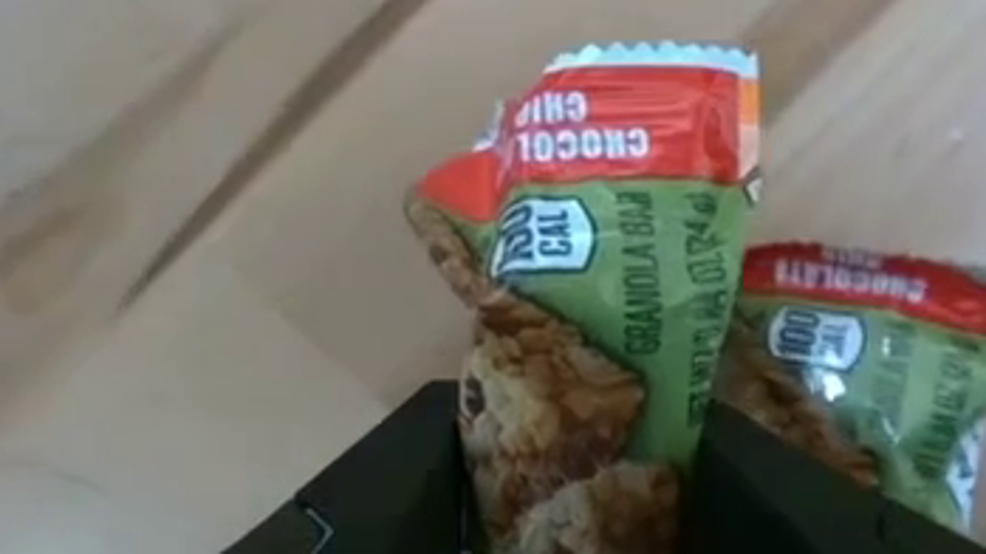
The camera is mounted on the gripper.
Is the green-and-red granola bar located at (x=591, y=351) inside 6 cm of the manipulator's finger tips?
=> yes
